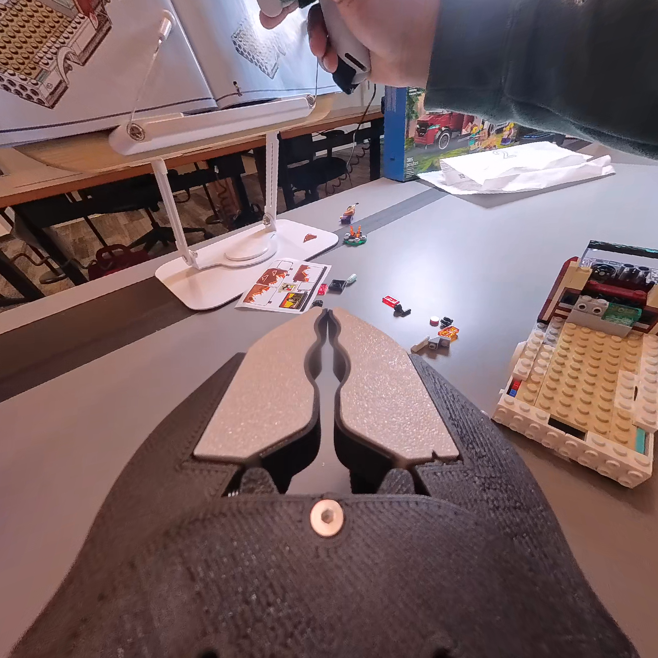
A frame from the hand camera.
How far from the camera would you say the spot at pixel x=408, y=471 is?
=> Approximately 62 millimetres
How far does the camera sit from the spot at pixel x=17, y=645?
=> Approximately 40 millimetres
Could you estimate how far the spot at pixel x=245, y=14 is from the camera?
=> Approximately 251 millimetres
The spot at pixel x=54, y=181 — depth?
=> Approximately 1116 millimetres
What's the front-to-back distance from the spot at pixel x=594, y=318 to the spot at pixel x=304, y=20, relative to the camera?
=> Approximately 114 millimetres
Is the spot at pixel x=159, y=340 less than 140 millimetres away from where the picture was taken?
=> No
The spot at pixel x=245, y=14 is how far from the spot at pixel x=304, y=20?
=> Approximately 90 millimetres
